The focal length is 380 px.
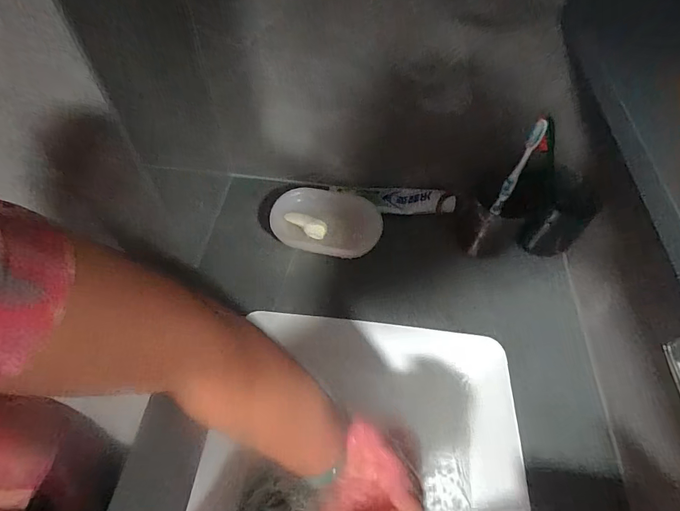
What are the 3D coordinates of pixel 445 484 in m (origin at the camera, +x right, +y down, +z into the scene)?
(0.134, 0.291, 0.486)

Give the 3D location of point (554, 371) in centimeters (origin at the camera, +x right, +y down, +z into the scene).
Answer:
(25.5, 13.7, 45.4)

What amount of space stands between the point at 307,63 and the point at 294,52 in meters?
0.022

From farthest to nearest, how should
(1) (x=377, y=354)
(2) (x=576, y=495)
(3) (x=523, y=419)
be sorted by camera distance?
1. (1) (x=377, y=354)
2. (3) (x=523, y=419)
3. (2) (x=576, y=495)

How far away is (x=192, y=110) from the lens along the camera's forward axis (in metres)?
0.564

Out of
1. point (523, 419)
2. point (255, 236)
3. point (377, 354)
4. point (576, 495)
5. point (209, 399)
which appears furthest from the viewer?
point (255, 236)

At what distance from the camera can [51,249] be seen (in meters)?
0.213

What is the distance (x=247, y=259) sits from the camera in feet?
1.816

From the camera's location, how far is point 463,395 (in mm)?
527

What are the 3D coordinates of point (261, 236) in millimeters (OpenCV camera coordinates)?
(-119, -29, 575)

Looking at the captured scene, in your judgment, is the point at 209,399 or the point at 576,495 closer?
the point at 209,399

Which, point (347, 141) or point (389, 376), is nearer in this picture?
point (389, 376)

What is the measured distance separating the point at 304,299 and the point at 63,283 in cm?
33.9

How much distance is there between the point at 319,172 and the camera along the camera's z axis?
625 millimetres

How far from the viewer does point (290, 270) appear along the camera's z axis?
0.551 meters

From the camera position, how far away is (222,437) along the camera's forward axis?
0.427m

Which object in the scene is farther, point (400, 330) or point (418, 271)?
point (418, 271)

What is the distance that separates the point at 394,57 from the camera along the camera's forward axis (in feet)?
1.530

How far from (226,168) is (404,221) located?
0.997 ft

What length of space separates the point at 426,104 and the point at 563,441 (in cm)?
44.2

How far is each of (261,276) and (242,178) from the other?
0.187m

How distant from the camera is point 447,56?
45.0cm

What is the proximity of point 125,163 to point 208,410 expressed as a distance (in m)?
0.242
